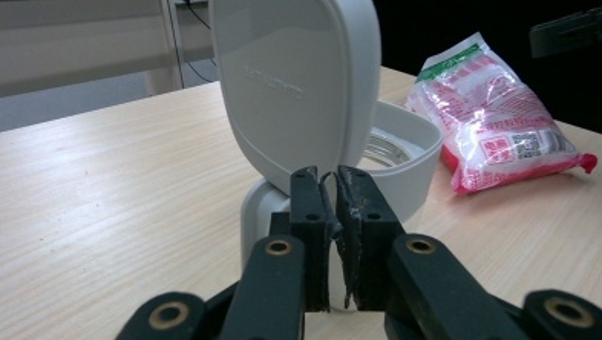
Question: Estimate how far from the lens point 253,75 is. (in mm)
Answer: 127 mm.

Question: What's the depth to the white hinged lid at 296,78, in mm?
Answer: 110 mm.

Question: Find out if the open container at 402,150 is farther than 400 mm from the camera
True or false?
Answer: False.

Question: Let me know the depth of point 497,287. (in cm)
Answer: 21.6 cm.

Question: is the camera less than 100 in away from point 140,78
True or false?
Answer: True.

